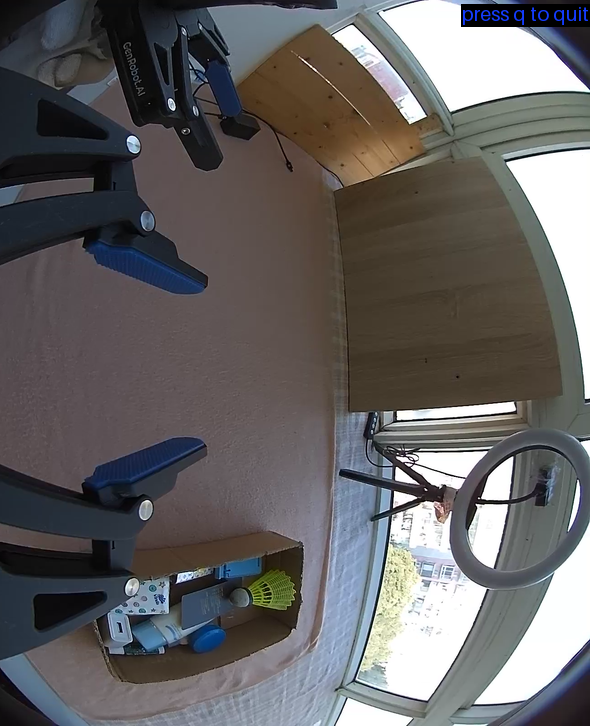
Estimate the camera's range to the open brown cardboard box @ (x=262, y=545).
28.2cm

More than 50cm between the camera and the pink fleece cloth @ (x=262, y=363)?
No

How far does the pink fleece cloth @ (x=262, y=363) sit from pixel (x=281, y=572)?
29.0cm

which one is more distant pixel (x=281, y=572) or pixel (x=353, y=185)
Pixel (x=353, y=185)

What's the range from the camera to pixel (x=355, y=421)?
52.0cm

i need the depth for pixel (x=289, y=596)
26.7cm

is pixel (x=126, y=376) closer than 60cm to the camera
Yes

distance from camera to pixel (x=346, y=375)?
51.8cm

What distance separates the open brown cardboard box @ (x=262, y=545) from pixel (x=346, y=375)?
33.9cm

